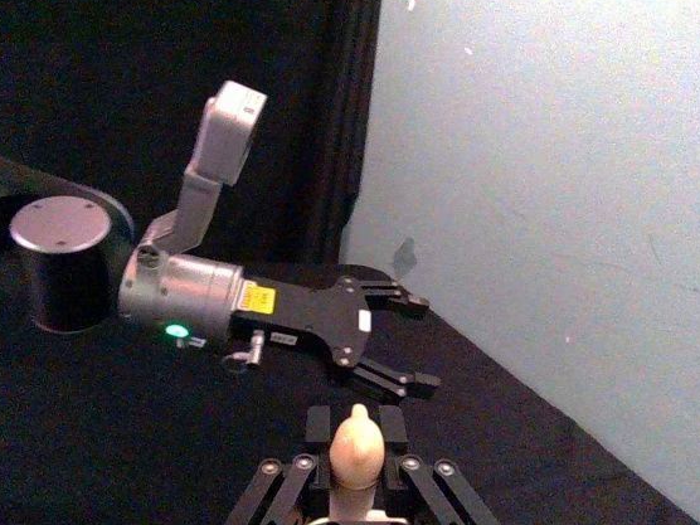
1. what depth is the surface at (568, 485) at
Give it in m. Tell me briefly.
Close to 0.43 m.
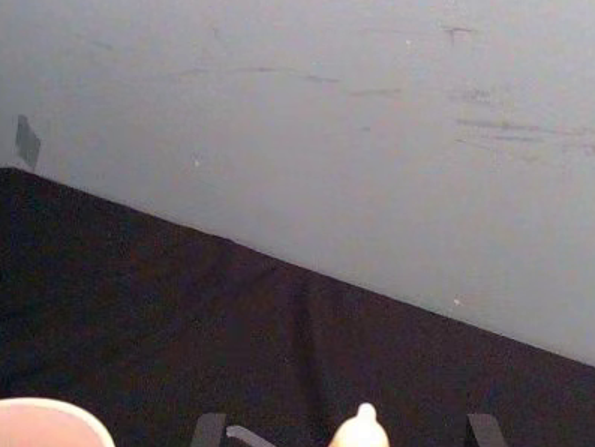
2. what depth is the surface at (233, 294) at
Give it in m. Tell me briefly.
Close to 0.51 m.
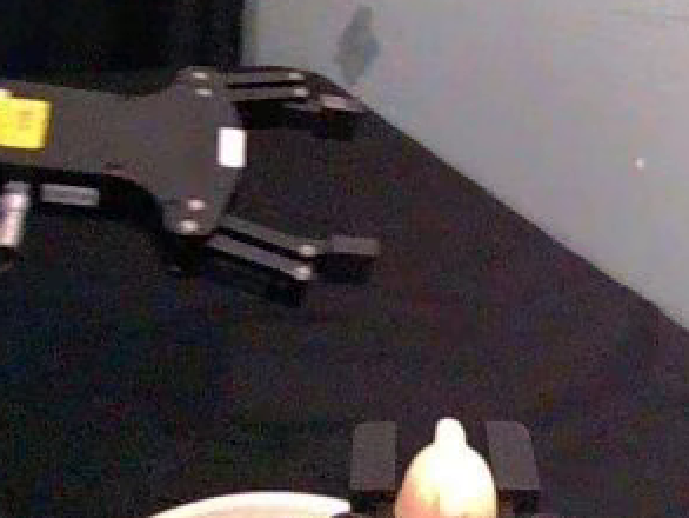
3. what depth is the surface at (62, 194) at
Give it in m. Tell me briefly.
Close to 0.33 m.
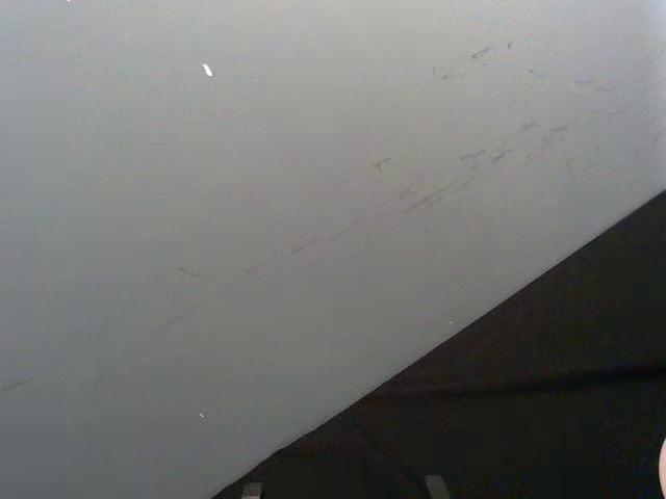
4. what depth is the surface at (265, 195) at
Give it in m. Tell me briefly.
Close to 0.39 m.
